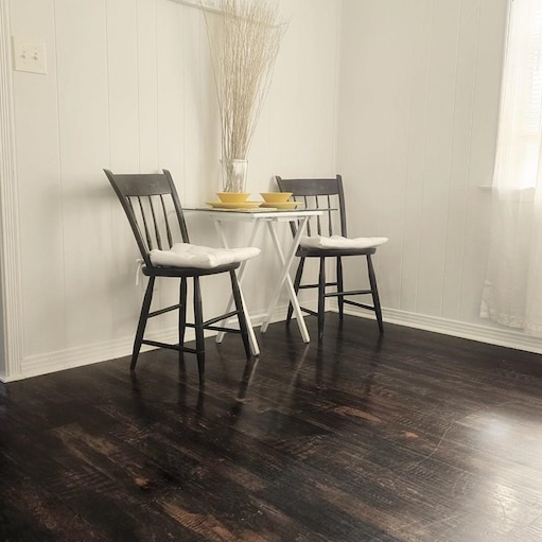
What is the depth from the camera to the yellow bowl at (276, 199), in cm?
327.7
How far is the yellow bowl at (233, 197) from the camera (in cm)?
314.8
